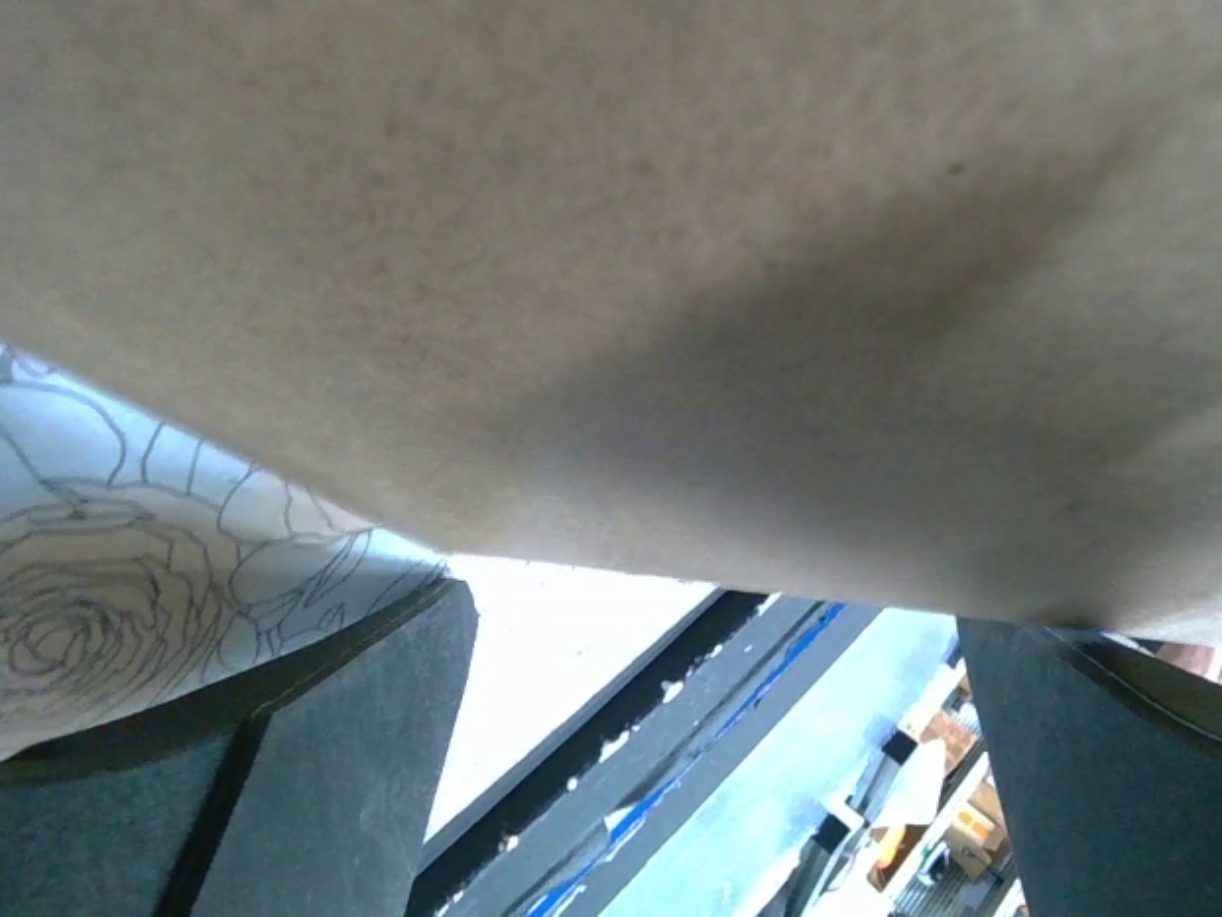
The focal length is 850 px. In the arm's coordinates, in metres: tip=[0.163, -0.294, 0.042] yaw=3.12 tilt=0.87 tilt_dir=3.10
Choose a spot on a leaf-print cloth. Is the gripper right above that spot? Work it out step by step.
Leaf-print cloth: at (115, 565)
Where the gripper would land: (583, 484)
Error right in the image ≈ -0.065 m
Error up in the image ≈ 0.046 m, after correcting for the viewing angle (in raw pixels, the point is below the landing spot)
Image right, in the arm's axes = (cos(yaw), sin(yaw)) = (cos(3.12), sin(3.12)) = (-1.000, 0.022)
Image up, in the arm's axes = (-sin(yaw), cos(yaw)) = (-0.022, -1.000)
Move = error right * image right + error up * image up = -0.065 * (-1.000, 0.022) + 0.046 * (-0.022, -1.000) = (0.064, -0.047) m
New position = tip + move = (0.163, -0.294) + (0.064, -0.047) = (0.227, -0.341) m
Distance to move = sqrt(0.064^2 + (-0.047)^2) = 0.079 m
Lined up (within 0.02 m)? 0.079 >= 0.02, so no
